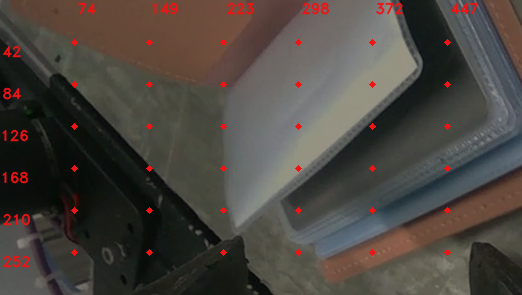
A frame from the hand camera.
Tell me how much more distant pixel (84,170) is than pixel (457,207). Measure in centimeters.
It's 17.4 centimetres deeper.

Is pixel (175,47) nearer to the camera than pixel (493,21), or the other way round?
Pixel (493,21) sits closer.

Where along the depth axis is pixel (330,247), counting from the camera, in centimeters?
18.6 centimetres from the camera.

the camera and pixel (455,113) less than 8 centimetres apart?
Nope.

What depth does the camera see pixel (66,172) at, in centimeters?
About 33.5 centimetres.

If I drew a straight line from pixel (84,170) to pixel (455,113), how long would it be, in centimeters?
It's about 23.6 centimetres.

